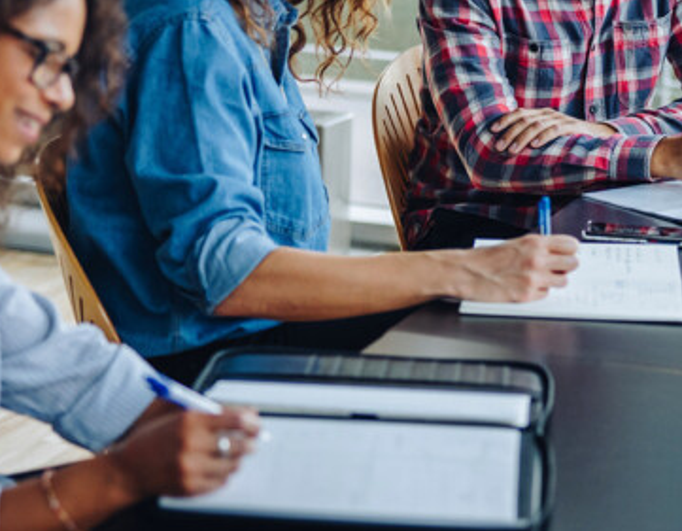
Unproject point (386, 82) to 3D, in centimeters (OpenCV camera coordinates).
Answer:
(8, -33, 265)

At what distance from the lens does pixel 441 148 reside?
8.63 ft

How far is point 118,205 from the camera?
1897 millimetres

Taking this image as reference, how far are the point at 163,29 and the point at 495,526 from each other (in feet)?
2.89

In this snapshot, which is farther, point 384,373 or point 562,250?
point 562,250

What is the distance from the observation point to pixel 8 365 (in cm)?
147

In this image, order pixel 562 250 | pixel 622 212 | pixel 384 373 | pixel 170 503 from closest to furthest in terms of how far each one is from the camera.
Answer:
1. pixel 170 503
2. pixel 384 373
3. pixel 562 250
4. pixel 622 212

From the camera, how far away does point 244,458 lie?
1.29 meters

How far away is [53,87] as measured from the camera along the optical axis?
1275mm

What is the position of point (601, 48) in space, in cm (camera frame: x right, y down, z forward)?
(46, -39, 264)

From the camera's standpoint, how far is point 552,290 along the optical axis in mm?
1833

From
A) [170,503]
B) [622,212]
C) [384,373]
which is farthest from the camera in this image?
[622,212]

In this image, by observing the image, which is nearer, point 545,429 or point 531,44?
point 545,429

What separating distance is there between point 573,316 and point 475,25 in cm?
93

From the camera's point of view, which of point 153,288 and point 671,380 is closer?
point 671,380

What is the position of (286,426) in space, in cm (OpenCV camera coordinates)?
(-5, 14, 135)

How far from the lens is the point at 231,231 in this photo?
1775mm

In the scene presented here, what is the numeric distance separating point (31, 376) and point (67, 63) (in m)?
0.35

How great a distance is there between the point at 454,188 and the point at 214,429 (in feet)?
4.73

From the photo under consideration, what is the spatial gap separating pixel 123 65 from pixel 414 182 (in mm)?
1210

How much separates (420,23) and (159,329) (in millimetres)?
942

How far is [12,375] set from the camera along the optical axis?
1.48m

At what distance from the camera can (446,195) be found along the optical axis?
8.60ft
